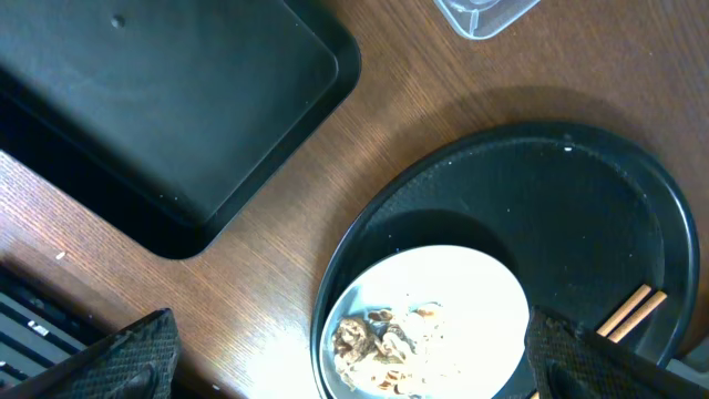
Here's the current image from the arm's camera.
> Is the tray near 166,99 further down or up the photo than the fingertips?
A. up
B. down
A
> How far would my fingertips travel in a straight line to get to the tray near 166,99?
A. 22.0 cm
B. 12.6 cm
A
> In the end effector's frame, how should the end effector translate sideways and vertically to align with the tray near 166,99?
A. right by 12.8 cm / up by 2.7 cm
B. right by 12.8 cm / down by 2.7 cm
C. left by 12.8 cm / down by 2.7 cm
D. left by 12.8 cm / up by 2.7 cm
D
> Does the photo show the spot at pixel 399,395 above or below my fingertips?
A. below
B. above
A
